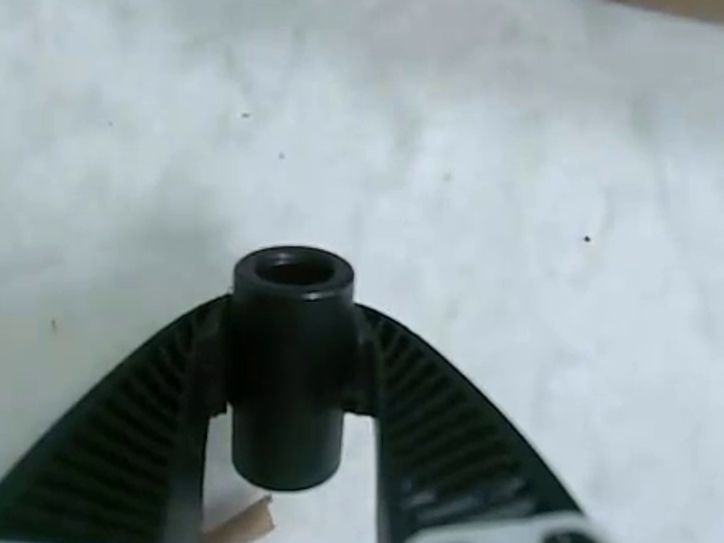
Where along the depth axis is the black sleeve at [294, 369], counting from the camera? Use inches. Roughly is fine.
Maybe 5 in.
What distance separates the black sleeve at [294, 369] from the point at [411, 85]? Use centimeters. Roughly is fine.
About 7 cm, straight-line.
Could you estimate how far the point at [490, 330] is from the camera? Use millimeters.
I'd estimate 149 mm.
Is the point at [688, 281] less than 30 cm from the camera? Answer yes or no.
yes
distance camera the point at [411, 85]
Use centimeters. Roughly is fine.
15 cm or so.
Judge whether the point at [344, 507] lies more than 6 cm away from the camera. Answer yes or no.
yes
